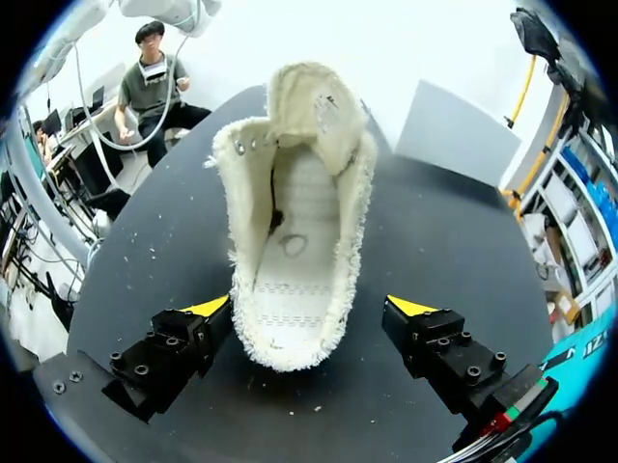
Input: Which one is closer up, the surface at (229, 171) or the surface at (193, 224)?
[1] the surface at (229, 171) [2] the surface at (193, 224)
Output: 1
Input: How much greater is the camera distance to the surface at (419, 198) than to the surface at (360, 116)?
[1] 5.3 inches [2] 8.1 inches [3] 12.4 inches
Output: 1
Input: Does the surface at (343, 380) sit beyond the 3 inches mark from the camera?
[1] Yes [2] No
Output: 1
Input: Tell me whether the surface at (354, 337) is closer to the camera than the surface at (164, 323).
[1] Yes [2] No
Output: 2
